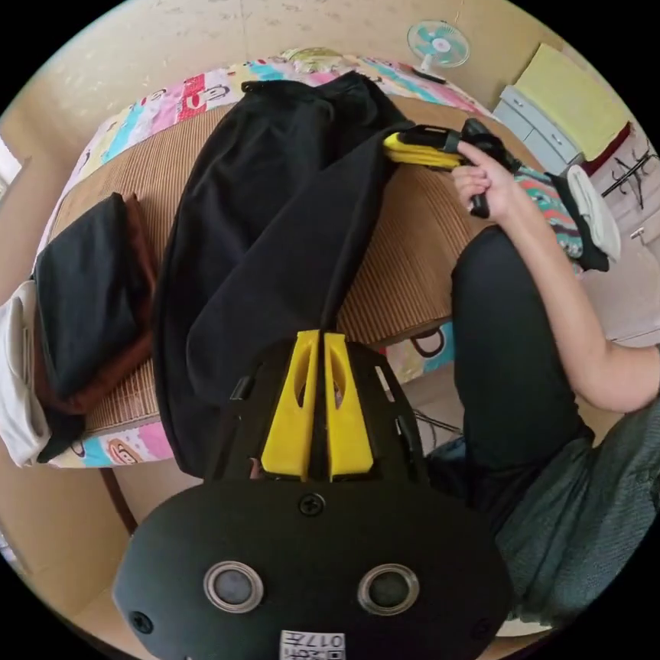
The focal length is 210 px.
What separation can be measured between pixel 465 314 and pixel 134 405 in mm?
500

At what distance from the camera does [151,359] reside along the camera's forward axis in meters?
0.24

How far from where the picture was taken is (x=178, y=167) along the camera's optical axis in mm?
320

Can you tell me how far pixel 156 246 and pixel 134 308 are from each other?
14.9 centimetres

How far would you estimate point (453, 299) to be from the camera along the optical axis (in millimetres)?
300

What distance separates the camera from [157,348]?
215 millimetres

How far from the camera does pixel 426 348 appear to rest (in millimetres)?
307

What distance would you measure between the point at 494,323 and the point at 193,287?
389 mm

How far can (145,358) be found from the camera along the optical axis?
0.766ft

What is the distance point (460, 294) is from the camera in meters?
0.28

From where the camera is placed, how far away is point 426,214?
319 millimetres

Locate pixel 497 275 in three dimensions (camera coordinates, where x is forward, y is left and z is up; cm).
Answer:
(22.9, -22.1, 7.3)

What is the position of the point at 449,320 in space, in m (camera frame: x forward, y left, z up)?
(0.312, -0.190, 0.017)

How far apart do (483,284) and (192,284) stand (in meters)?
0.39

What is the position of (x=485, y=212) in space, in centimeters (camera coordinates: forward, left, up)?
(21.6, -20.6, 15.6)

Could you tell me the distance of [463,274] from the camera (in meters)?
0.28

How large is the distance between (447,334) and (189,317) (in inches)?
14.70

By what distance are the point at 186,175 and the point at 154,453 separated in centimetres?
51.7
